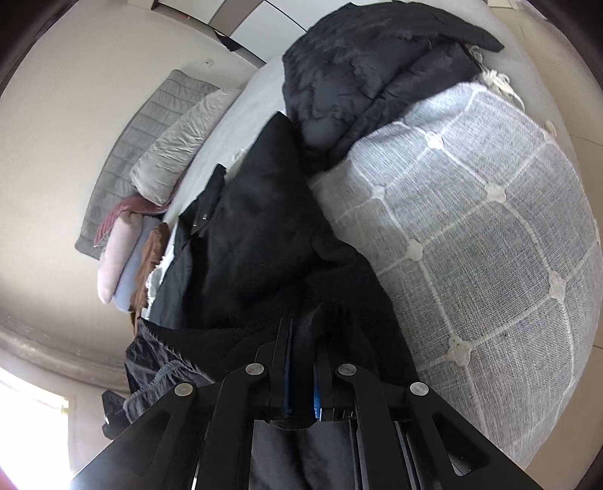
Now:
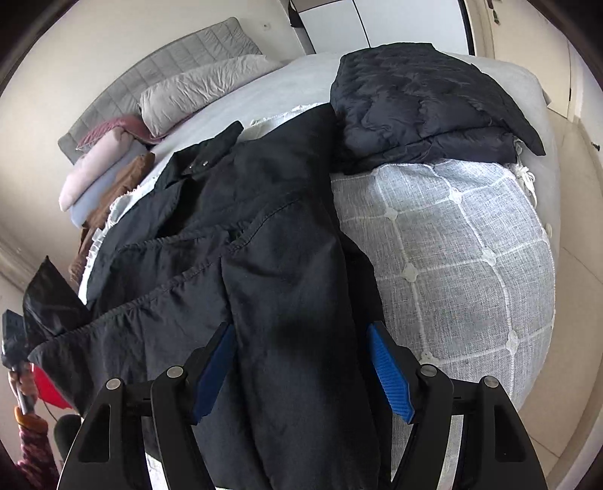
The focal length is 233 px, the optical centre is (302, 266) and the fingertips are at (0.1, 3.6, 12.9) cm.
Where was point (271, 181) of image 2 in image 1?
[252, 214]
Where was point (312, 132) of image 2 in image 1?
[274, 147]
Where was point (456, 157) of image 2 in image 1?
[418, 99]
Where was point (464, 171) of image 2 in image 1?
[435, 108]
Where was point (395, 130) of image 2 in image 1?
[343, 107]
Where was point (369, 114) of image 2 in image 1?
[316, 102]
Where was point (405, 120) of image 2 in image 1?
[348, 90]
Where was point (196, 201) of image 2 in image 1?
[207, 256]
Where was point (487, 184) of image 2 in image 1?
[462, 110]
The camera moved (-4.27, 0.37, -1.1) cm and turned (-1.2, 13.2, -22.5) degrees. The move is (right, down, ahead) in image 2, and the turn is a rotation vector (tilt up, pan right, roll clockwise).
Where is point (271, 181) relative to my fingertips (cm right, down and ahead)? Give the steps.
In image 1: (252, 214)
Lens distortion: small
Without the rotation = (252, 214) rotated by (1.2, -13.2, 22.5) degrees = (220, 178)
Shift in x = 220 - 271 = -51 px
Pixels from centre = 220 - 302 = -82 px
Depth = (focal length · move right - pixels from centre · move ahead) / shift = (233 · (-4.27) - (-82) · (-1.1)) / (-51) = (-994.91 - 90.2) / (-51) = -1085.11 / (-51) = 21.3 cm
Right of the camera ≈ -3.0 cm
Down from the camera ≈ -8.2 cm
From the fingertips = (right, down, depth) - fingertips = (-3.0, -8.2, 21.3) - (0.1, 3.6, 12.9) = (-3.1, -11.8, 8.4) cm
Is that point where the fingertips would close? no
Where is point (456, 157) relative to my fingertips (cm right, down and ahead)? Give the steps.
In image 1: (418, 99)
Lens distortion: noticeable, but triangulation still works here
Without the rotation = (418, 99) rotated by (1.2, -13.2, 22.5) degrees = (408, 152)
Shift in x = 408 - 456 = -48 px
Pixels from centre = 408 - 302 = 106 px
Depth = (focal length · move right - pixels from centre · move ahead) / shift = (233 · (-4.27) - 106 · (-1.1)) / (-48) = (-994.91 - (-116.6)) / (-48) = -878.31 / (-48) = 18.3 cm
Right of the camera ≈ 15.8 cm
Down from the camera ≈ -11.2 cm
From the fingertips = (right, down, depth) - fingertips = (15.8, -11.2, 18.3) - (0.1, 3.6, 12.9) = (15.7, -14.8, 5.4) cm
Is that point where the fingertips would close? no
